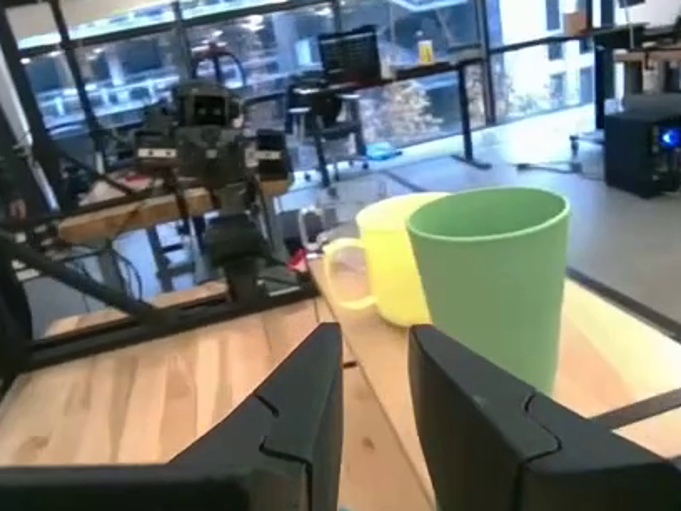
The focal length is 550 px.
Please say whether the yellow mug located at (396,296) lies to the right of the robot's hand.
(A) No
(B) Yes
(B)
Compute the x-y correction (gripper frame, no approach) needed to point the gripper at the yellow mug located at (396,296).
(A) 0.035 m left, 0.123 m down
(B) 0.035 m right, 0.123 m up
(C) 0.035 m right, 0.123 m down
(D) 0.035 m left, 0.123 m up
(C)
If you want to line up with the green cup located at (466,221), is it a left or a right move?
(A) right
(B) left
(A)
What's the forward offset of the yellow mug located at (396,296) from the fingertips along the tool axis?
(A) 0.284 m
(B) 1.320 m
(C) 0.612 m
(A)
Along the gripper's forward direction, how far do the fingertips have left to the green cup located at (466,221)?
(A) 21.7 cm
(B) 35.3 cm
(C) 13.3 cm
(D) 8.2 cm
(A)
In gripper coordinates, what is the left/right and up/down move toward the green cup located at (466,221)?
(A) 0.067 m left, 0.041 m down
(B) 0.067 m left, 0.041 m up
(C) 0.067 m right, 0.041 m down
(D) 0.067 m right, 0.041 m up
(C)
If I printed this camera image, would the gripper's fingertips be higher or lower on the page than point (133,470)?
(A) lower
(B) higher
(B)
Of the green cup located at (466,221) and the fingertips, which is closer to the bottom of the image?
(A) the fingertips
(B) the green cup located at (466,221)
(A)
